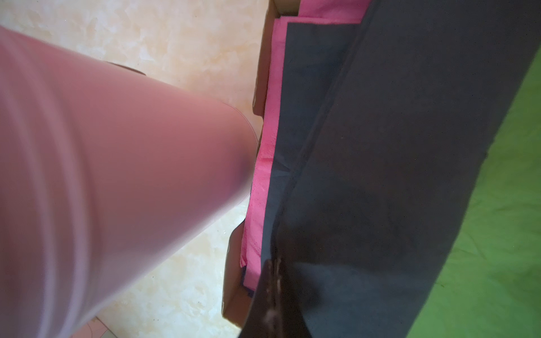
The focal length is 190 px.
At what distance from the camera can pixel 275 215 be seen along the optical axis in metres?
0.14

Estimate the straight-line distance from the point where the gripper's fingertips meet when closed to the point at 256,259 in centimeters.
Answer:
5.8

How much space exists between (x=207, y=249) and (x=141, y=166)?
169 mm

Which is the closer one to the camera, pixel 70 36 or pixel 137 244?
pixel 137 244

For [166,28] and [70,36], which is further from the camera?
[70,36]

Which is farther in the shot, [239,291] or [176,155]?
[239,291]

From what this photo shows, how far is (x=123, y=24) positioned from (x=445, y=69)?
28.9 cm

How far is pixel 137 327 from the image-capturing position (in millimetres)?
251

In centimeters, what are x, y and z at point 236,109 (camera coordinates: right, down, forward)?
(-3.5, -4.5, 17.9)

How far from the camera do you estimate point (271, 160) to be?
0.14 meters

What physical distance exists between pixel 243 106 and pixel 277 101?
6.1 cm

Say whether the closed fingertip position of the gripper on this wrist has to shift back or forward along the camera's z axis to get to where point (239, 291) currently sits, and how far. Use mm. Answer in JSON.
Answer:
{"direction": "forward", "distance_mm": 52}

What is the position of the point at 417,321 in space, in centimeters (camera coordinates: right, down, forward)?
(9.1, 9.6, 12.0)

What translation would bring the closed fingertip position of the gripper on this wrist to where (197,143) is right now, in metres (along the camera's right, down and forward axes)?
(-0.038, -0.059, 0.003)

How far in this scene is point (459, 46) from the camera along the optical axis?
9.2 centimetres

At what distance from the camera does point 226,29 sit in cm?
17.6

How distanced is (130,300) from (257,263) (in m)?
0.23

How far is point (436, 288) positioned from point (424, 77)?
0.12 m

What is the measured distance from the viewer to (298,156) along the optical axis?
12.0cm

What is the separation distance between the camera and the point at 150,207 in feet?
0.23

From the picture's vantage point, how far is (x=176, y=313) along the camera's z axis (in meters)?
0.23

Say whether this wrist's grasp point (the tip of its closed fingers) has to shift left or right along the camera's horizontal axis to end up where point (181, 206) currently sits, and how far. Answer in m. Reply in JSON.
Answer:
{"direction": "left", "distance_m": 0.041}

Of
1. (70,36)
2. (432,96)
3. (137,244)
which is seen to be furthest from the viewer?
(70,36)

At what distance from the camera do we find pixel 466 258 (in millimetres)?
109

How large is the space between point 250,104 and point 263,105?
0.05m

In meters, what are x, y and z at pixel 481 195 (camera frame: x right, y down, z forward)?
(0.113, 0.018, 0.103)

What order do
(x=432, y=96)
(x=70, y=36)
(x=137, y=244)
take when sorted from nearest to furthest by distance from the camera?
(x=137, y=244)
(x=432, y=96)
(x=70, y=36)
